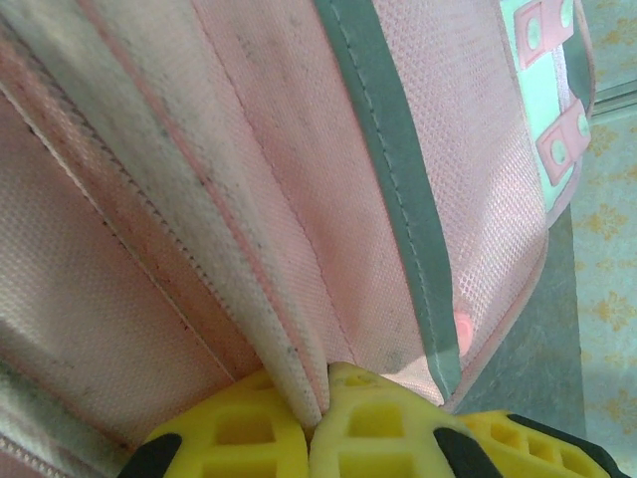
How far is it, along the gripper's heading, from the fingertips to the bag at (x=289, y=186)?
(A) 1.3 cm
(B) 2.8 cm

A

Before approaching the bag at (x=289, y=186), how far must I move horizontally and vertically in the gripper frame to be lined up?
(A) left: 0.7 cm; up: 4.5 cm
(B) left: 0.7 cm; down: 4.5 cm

A

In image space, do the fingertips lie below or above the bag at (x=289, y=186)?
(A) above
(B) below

B

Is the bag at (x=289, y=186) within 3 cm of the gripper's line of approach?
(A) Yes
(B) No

B

